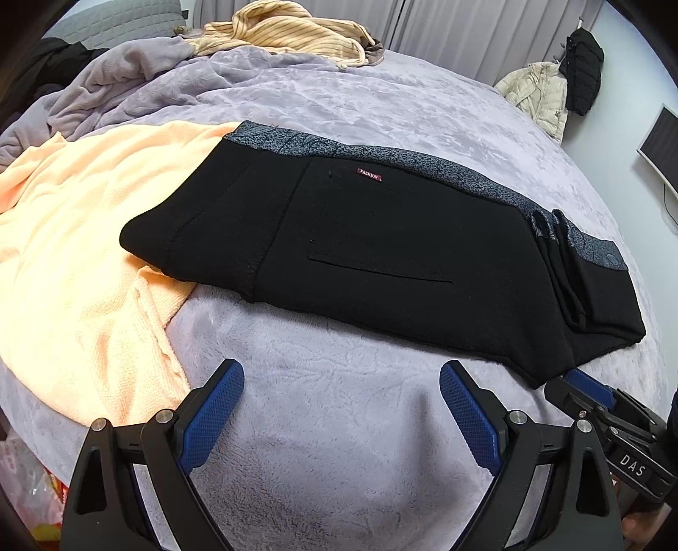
The estimated depth of the spot at (x=153, y=224) from the camera is 14 cm.
The spot at (x=532, y=260) sits 20 cm from the camera.
From the lens, the spot at (x=218, y=163) is about 19 cm away.
The distance between the camera and the spot at (x=425, y=224) comes out to 19 cm.
Going straight from the spot at (x=425, y=224) to the spot at (x=481, y=140) covers 33 cm.
